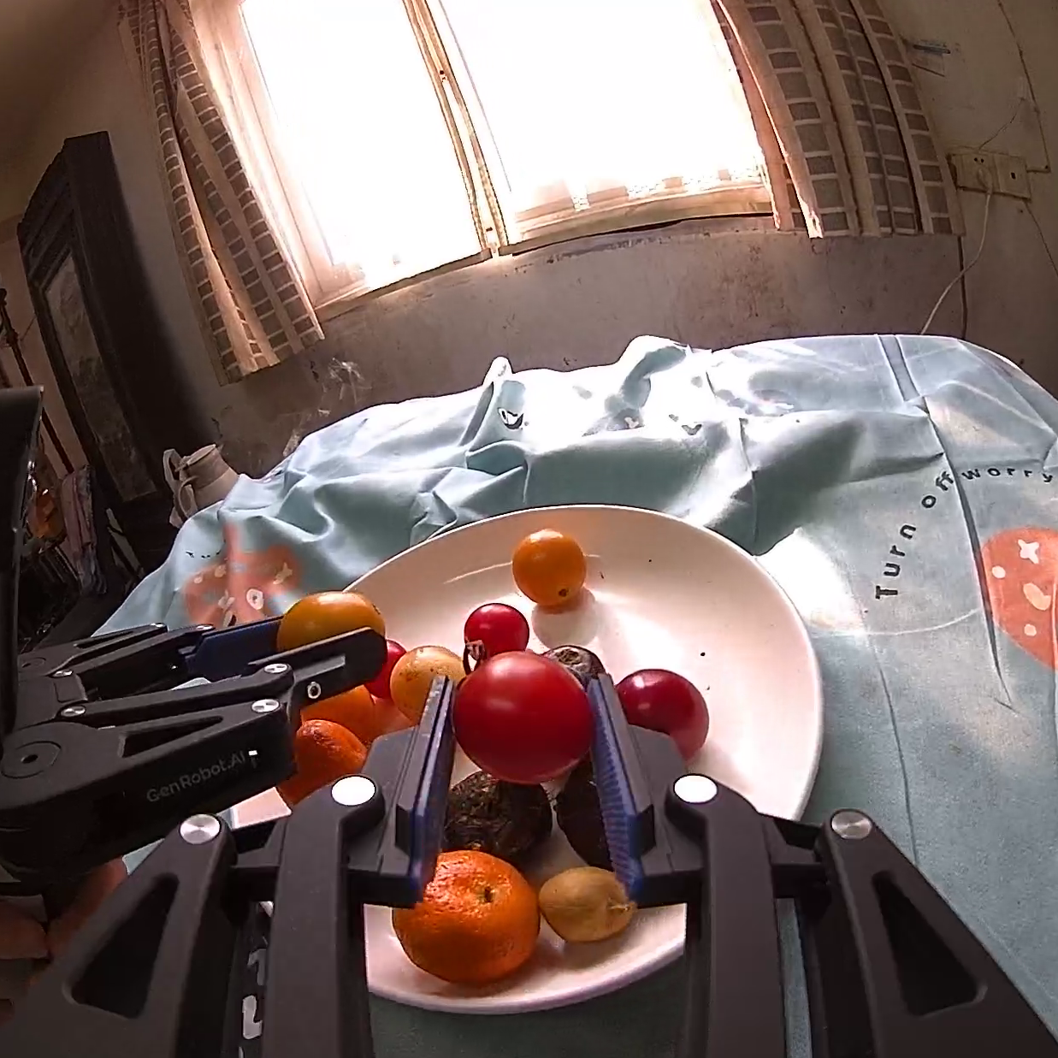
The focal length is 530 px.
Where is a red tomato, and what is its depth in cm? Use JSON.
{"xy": [521, 712], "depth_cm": 10.7}
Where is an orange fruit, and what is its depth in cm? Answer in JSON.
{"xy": [473, 925], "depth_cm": 11.6}
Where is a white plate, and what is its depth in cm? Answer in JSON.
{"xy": [677, 599], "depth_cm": 24.6}
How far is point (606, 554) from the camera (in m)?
0.28
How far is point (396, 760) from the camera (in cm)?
9.0
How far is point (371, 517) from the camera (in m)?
0.38
